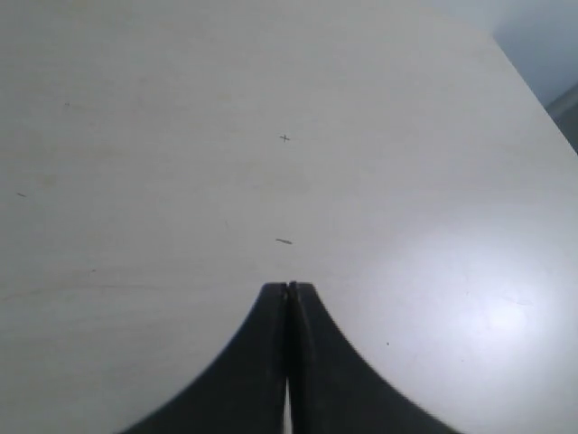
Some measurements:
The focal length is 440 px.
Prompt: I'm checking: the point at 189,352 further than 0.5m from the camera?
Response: No.

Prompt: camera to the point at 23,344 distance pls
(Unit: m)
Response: 0.202m.

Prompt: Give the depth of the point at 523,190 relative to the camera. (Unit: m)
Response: 0.599m.

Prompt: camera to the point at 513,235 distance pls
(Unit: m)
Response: 0.512m.

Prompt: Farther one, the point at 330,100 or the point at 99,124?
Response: The point at 330,100.

